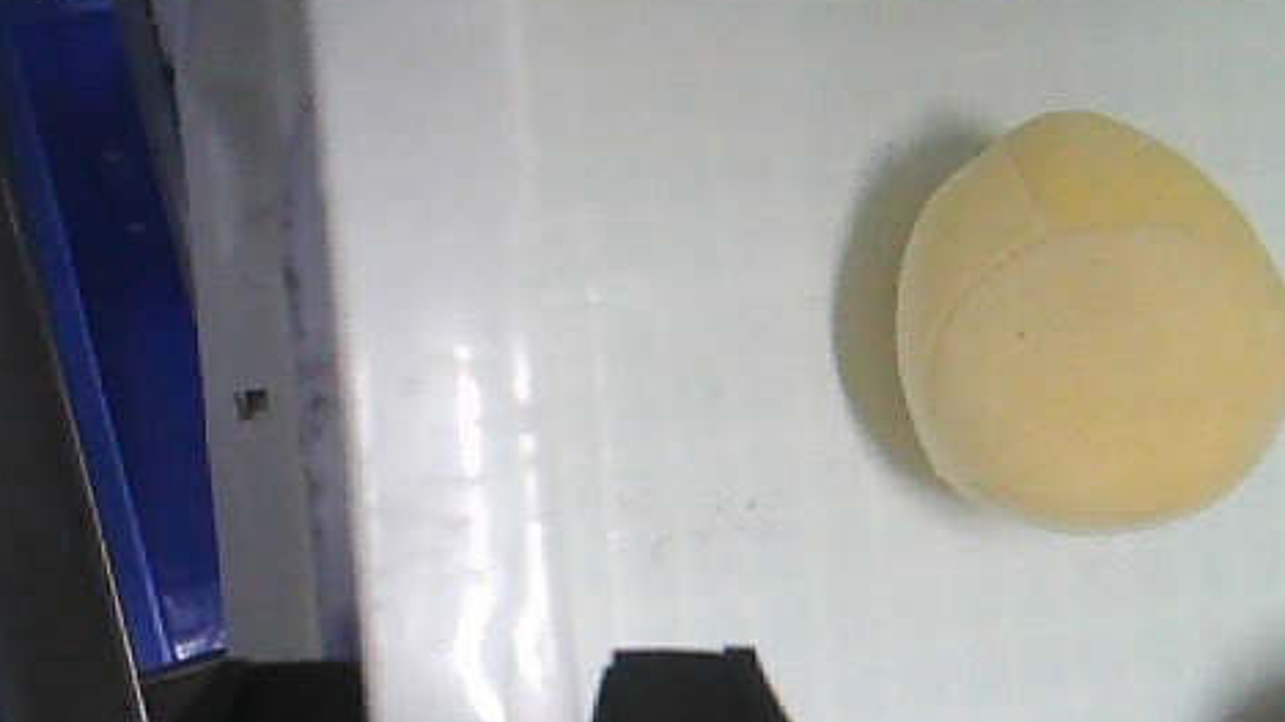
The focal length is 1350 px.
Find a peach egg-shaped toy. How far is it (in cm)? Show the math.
Position in the image: (1099, 328)
Edges: (978, 156), (1191, 511)
Size in the image = √((1191 - 978)² + (511 - 156)²) = 414 px
Real size ≈ 9.4 cm
Depth = focal length · real size / size in the image = 1350 · 9.4 / 414 = 30.7 cm
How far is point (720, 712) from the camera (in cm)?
9.2
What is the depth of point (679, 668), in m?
0.097
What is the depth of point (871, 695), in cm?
33.6
